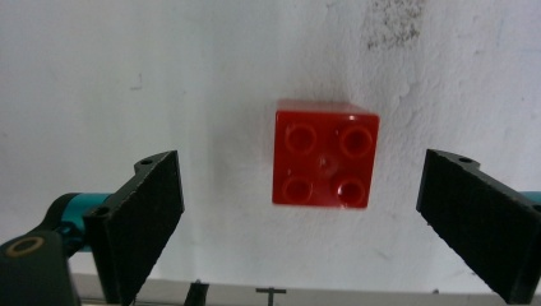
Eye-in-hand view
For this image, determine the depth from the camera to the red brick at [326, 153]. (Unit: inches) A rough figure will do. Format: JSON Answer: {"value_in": 3}
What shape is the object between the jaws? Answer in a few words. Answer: A block with a squarish top
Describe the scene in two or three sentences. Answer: A red toy brick with four round studs sits on a scuffed white surface. Two black gripper jaws are on either side of it, with teal parts visible behind them. Some dark marks can be seen on the surface and along the bottom edge of the view.
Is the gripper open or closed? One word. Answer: Open
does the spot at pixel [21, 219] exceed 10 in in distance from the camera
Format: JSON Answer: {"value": false}
